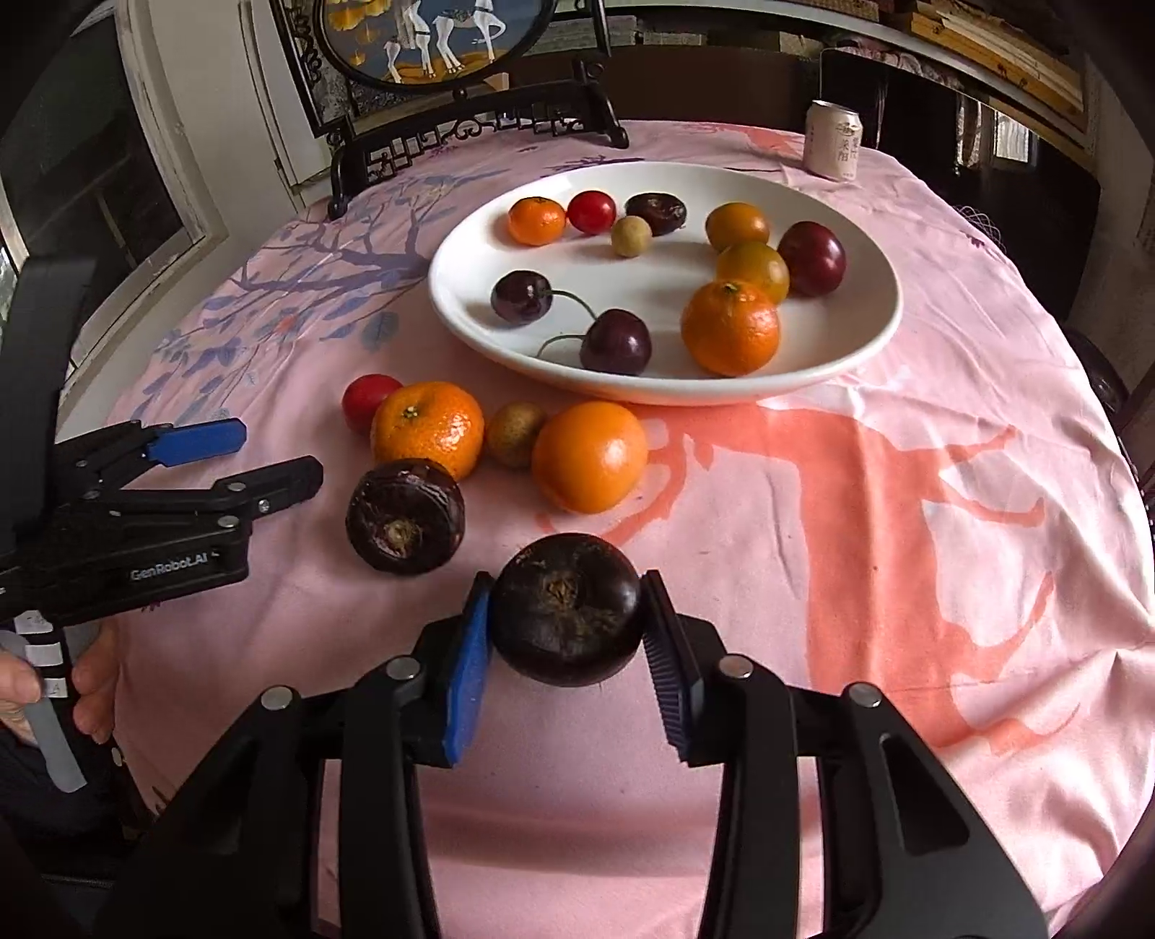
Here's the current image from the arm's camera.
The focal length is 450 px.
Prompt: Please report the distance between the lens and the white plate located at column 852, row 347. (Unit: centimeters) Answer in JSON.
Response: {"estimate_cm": 15.1}

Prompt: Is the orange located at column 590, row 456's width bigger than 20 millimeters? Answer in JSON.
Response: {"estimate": true}

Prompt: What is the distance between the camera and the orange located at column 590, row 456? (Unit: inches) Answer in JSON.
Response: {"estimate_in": 5.4}

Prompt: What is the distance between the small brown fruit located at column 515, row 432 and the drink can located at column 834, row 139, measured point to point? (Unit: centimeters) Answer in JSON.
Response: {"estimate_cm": 47.5}

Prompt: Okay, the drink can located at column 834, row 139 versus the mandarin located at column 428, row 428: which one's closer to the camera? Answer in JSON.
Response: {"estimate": "mandarin"}

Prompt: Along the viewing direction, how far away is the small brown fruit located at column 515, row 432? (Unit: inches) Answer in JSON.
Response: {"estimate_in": 6.1}

